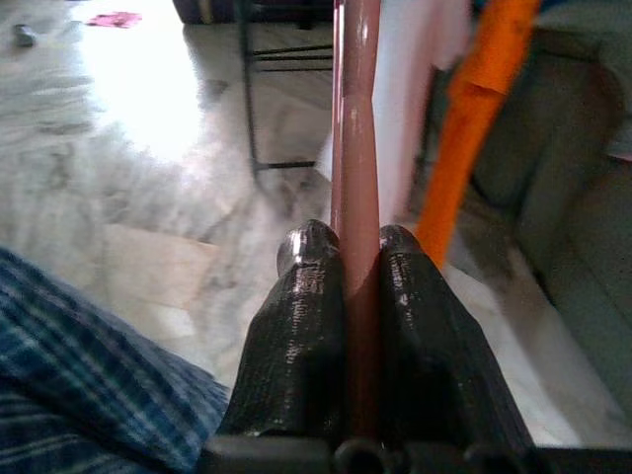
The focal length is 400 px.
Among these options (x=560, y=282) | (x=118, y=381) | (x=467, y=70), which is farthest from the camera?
(x=560, y=282)

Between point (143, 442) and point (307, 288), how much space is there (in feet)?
0.719

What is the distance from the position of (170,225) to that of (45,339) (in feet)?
2.783

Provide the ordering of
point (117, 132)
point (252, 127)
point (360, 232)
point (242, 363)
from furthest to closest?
point (117, 132)
point (252, 127)
point (360, 232)
point (242, 363)

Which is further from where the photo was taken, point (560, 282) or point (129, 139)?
point (129, 139)

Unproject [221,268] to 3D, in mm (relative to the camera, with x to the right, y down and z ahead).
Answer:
(-219, 80, 921)

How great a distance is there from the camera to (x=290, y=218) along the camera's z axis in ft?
3.374

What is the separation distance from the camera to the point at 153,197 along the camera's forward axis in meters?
1.063

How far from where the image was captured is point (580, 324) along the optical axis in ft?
2.708

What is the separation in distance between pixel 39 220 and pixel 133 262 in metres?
0.295

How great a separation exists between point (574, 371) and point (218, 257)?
799mm

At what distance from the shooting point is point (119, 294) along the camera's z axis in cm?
86.6

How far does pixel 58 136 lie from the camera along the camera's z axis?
123.1 centimetres

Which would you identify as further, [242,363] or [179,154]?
[179,154]

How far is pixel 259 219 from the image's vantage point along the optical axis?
1022 millimetres

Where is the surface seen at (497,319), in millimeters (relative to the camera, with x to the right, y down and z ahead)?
(393, 189, 879)

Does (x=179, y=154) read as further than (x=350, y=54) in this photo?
Yes

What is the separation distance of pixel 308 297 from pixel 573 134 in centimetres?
93.9

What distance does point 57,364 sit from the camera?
7.51 inches

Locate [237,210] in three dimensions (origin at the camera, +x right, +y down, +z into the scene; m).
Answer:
(-0.206, -0.058, 1.040)

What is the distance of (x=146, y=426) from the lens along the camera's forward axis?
23.1cm

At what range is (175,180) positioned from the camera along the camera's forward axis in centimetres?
111.2

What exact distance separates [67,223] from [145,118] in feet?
1.563
